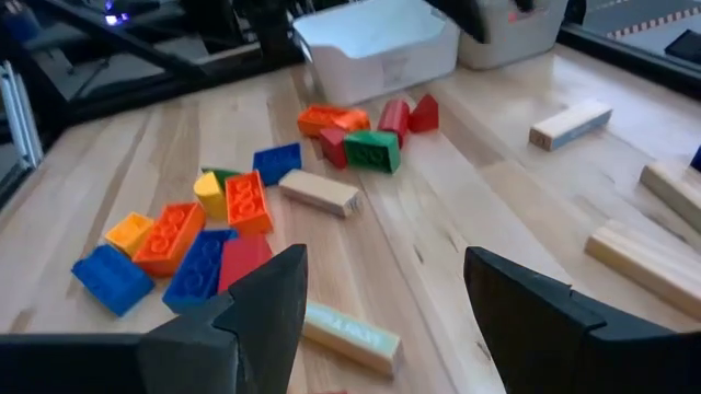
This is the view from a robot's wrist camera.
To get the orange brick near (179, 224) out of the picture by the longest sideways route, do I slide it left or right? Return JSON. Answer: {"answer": "right"}
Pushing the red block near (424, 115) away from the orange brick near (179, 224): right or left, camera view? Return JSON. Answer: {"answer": "right"}
